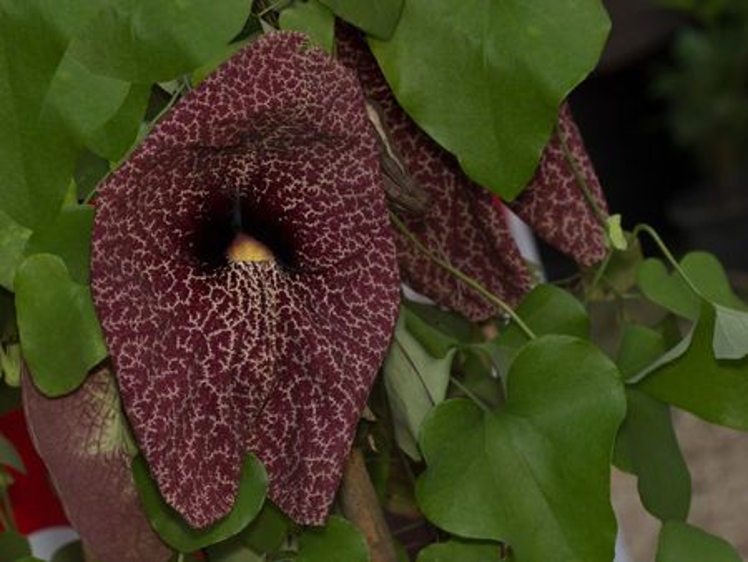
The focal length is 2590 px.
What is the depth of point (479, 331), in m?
1.109
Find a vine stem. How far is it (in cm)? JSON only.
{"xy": [462, 276], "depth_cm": 102.6}
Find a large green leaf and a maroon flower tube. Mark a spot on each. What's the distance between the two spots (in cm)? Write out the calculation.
Large green leaf: pixel (413, 386), depth ≈ 101.4 cm
Maroon flower tube: pixel (248, 280), depth ≈ 95.5 cm
Gap in the image plane ≈ 7.4 cm
Depth gap = 101.4 − 95.5 = 5.9 cm
Straight-line distance = √(gap in the image plane² + depth gap²) = √(7.4² + 5.9²) = 9.5 cm
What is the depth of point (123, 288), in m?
0.921
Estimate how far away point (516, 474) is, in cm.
98.7
